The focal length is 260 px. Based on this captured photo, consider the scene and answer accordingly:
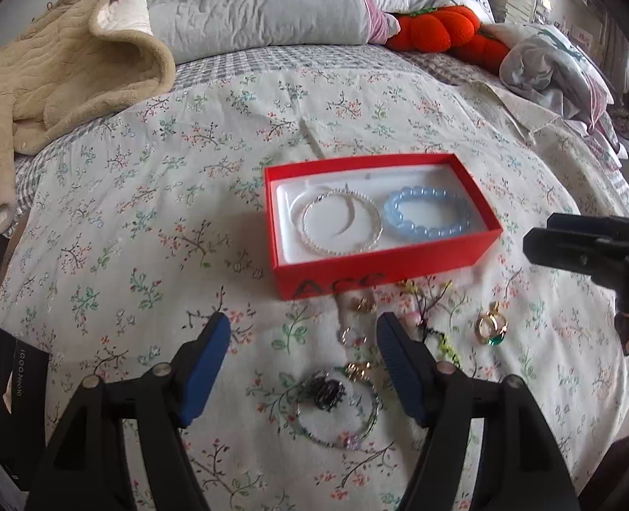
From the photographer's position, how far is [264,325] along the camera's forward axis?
0.616 ft

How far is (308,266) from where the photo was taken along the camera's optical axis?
155mm

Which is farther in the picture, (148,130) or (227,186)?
(148,130)

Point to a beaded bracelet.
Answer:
(338, 412)

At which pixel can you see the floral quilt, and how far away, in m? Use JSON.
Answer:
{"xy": [143, 221], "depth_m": 0.236}

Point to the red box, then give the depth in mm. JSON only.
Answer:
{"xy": [380, 276], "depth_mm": 189}

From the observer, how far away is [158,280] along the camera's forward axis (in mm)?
202

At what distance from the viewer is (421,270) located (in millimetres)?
194

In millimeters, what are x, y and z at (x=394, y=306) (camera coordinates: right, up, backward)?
(62, -39, -193)

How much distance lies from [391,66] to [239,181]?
1.348 feet

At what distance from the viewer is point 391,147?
293 mm

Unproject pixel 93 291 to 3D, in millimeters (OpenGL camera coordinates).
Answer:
(-219, -38, -188)

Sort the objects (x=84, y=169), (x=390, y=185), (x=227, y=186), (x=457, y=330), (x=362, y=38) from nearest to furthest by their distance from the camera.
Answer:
(x=457, y=330)
(x=390, y=185)
(x=227, y=186)
(x=84, y=169)
(x=362, y=38)

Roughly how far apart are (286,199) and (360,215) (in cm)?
6.0

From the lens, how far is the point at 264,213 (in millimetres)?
238

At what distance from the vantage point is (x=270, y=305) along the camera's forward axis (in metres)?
0.198

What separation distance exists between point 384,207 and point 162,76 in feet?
1.423

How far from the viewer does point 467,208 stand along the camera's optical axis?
192 millimetres

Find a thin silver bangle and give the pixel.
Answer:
(341, 226)

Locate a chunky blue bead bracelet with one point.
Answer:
(426, 215)

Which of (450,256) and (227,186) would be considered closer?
(450,256)

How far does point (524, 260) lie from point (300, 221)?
24.2 centimetres
